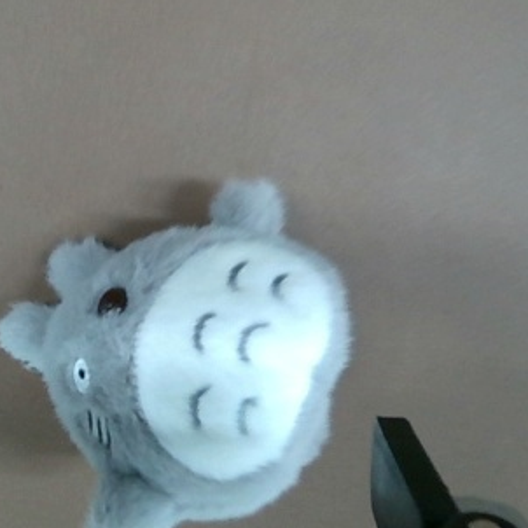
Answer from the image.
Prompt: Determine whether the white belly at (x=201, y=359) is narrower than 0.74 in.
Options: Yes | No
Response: No

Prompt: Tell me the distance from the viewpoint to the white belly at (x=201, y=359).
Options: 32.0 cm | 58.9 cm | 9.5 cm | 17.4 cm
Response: 17.4 cm

